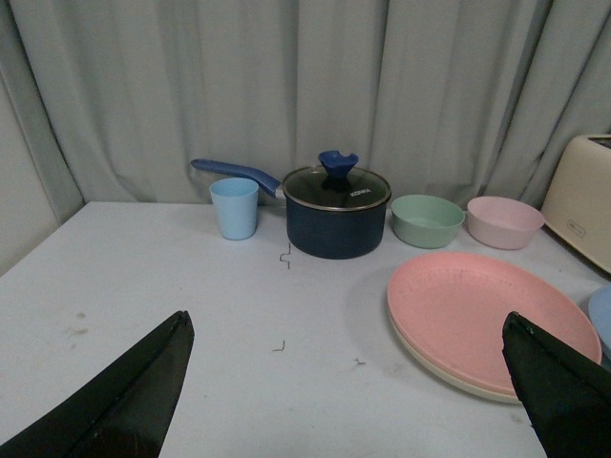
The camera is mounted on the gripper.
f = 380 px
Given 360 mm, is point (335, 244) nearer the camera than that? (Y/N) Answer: N
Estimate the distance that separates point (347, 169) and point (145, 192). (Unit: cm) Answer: Approximately 39.4 cm
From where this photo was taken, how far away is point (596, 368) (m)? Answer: Approximately 0.077 m
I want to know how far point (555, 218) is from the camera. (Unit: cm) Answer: Approximately 64.3 cm
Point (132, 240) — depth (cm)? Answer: Approximately 62.2 cm
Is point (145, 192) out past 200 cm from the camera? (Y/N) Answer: N
